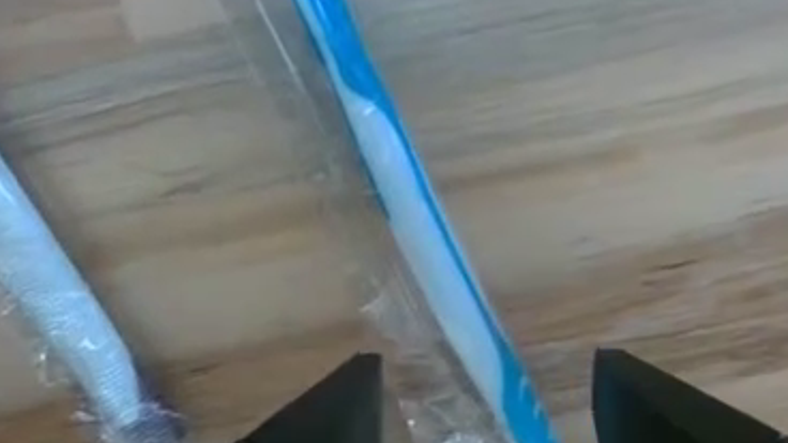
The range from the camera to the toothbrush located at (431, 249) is 128 millimeters.
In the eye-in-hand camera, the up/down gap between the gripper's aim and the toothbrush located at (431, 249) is 13 millimeters up.
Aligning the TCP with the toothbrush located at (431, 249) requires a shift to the left.
